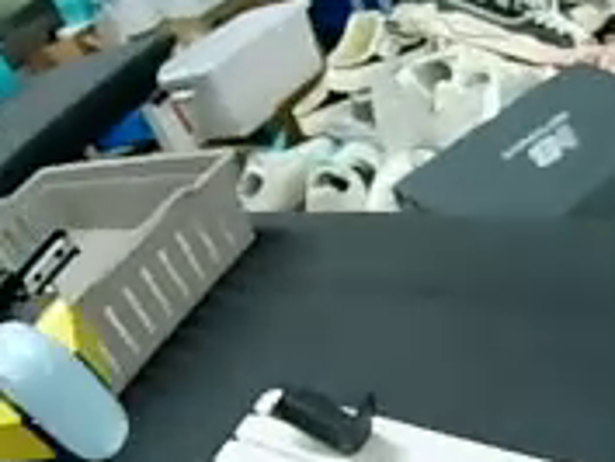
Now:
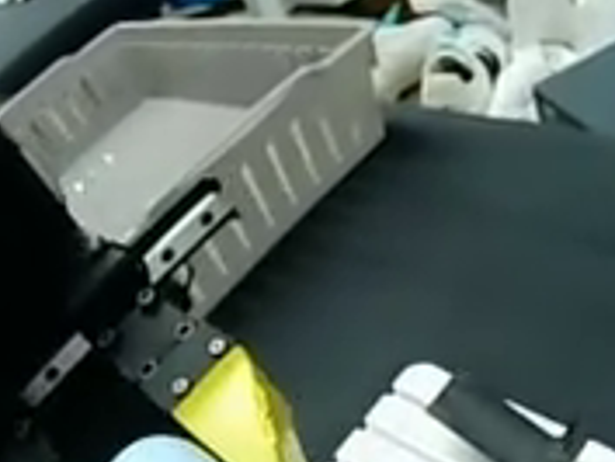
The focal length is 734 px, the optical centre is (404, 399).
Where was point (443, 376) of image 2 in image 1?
[280, 392]
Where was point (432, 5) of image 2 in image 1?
[318, 127]
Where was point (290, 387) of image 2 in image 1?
[185, 424]
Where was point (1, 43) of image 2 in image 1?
out of view
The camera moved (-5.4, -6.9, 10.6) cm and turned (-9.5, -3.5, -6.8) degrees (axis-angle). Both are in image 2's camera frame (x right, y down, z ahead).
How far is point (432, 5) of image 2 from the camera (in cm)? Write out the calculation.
Same point in image 1: (318, 127)
Lens distortion: too large to triangulate
Depth ~ 101.2 cm
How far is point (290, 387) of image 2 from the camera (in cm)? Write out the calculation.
Same point in image 1: (185, 424)
Lens distortion: too large to triangulate
Depth ~ 35.4 cm
